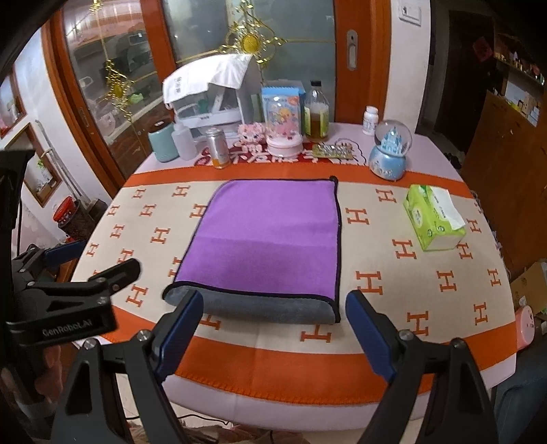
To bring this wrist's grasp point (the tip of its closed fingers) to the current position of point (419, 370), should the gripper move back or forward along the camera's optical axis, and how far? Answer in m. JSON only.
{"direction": "back", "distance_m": 0.074}

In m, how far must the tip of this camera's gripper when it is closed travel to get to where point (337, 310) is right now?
0.198

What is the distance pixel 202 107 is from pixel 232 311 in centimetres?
64.6

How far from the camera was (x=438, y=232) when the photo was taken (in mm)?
300

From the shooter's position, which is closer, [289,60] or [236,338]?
[236,338]

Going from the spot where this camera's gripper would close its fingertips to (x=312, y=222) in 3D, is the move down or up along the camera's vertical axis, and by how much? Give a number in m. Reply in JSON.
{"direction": "up", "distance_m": 0.062}

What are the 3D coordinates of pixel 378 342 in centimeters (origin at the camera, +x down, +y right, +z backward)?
(5.0, 4.9, -8.0)

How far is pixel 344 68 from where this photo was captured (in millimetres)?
533

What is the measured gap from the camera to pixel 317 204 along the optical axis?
43.2 centimetres

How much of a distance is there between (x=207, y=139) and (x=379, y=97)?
0.628 metres

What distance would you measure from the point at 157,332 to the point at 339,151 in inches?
24.04

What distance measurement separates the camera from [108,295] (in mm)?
92

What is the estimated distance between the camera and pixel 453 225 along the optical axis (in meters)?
0.295

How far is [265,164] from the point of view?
0.550m

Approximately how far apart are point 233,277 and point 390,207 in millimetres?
365

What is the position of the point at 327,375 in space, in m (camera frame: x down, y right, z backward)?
(0.203, 0.076, -0.245)

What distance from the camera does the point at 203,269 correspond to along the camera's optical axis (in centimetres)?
36.6

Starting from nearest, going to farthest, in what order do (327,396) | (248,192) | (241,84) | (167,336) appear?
(167,336) < (327,396) < (248,192) < (241,84)

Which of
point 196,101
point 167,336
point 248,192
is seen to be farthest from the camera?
point 196,101

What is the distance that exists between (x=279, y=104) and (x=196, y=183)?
1.122ft

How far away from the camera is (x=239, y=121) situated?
613mm

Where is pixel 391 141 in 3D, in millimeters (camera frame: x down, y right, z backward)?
(-228, 284, -415)

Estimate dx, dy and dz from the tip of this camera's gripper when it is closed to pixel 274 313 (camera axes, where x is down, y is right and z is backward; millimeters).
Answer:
(80, -1, -167)

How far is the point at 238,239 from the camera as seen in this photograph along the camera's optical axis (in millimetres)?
400

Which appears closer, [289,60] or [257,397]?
[257,397]

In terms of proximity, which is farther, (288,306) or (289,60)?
(289,60)

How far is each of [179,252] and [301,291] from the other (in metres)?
0.258
